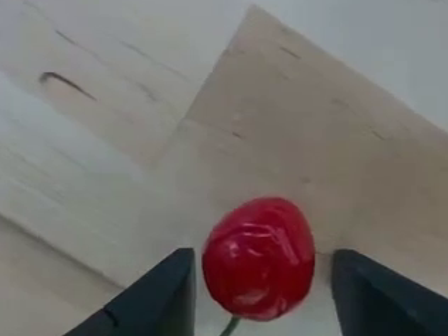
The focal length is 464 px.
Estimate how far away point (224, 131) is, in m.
0.106
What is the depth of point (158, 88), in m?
0.105
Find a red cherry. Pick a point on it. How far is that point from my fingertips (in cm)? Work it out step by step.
Where the fingertips would meet: pixel (278, 267), depth ≈ 10.9 cm
Red cherry: pixel (258, 261), depth ≈ 9.1 cm
Forward = object depth − fingertip depth = 9.1 − 10.9 = -1.8 cm
Right of the fingertips ≈ -0.6 cm
Down from the fingertips ≈ -0.4 cm
Distance = √(forward² + right² + down²) = √((-1.8)² + (-0.6)² + (-0.4)²) = 1.9 cm
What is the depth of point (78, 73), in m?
0.106
